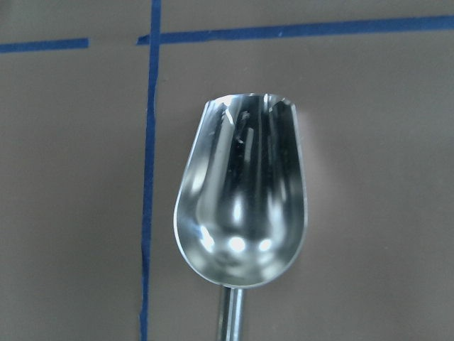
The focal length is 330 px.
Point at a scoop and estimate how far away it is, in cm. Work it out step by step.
Location: (240, 216)
Edge pixels: (174, 217), (306, 217)
Span in the image = 306 − 174 = 132 px
True span ≈ 10.5 cm
Depth = focal length × true span / span in the image = 330 × 10.5 / 132 = 26.2 cm
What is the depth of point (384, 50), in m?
0.25
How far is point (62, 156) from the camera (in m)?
0.33
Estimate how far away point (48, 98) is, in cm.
33.4
